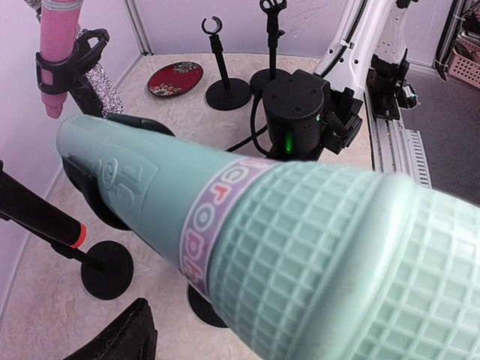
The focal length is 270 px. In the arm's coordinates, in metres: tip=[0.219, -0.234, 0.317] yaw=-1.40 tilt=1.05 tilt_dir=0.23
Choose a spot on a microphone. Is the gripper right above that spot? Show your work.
Microphone: pixel (61, 14)
Going straight down, the gripper lands at: (265, 329)
Error right in the picture ≈ -0.127 m
Error up in the picture ≈ 0.172 m
Picture right, in the arm's axes = (cos(yaw), sin(yaw)) = (cos(-1.40), sin(-1.40)) = (0.170, -0.985)
Picture up, in the arm's axes = (-sin(yaw), cos(yaw)) = (0.985, 0.170)
Move = error right · picture right + error up · picture up = -0.127 · (0.170, -0.985) + 0.172 · (0.985, 0.170) = (0.148, 0.154) m
Goal = tip + move = (0.219, -0.234) + (0.148, 0.154) = (0.367, -0.080) m
Distance to move = √(0.148² + 0.154²) = 0.214 m
Lined up (within 0.02 m)? 0.214 ≥ 0.02, so no
